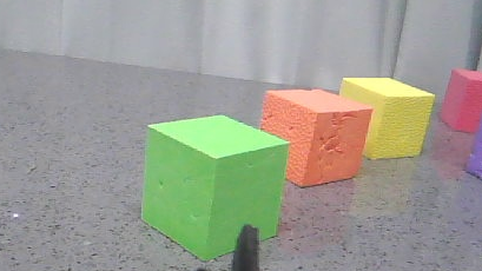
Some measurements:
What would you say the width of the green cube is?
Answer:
8.1 cm.
